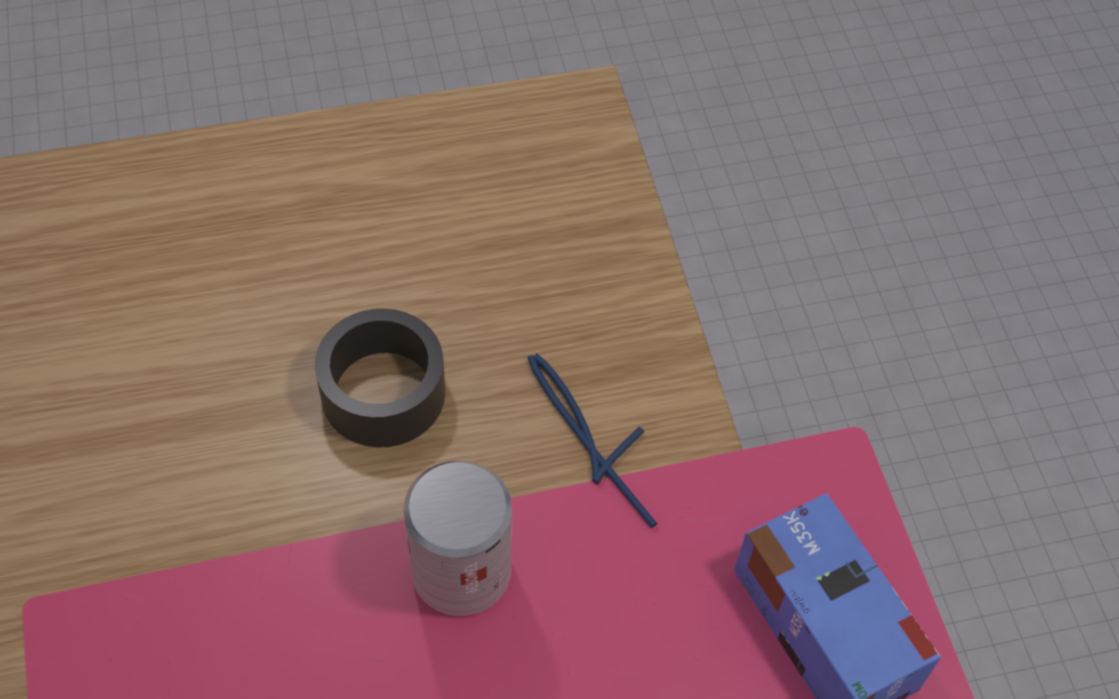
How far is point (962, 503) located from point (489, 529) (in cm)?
112.7

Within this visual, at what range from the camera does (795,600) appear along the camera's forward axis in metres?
1.048

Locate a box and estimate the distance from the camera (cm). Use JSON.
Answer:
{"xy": [833, 606], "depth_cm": 104.7}

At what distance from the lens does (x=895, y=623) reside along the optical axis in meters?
1.041

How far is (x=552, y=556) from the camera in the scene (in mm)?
1134

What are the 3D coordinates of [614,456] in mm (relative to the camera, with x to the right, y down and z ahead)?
(42, 83, 1174)

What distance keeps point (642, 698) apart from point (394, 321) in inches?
13.67

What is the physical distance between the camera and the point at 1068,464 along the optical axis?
2024mm

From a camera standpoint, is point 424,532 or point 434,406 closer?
point 424,532

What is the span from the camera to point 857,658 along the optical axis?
102.7 centimetres

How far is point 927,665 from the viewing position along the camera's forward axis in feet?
3.369

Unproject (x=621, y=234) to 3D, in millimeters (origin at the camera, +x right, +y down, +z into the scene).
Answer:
(53, -99, 1299)

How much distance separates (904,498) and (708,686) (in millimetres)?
971

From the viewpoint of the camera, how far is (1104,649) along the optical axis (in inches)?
74.16

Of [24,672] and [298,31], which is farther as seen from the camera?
[298,31]

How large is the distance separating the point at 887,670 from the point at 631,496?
0.238 meters

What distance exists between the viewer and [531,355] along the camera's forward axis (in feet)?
4.036

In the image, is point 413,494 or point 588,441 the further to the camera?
point 588,441
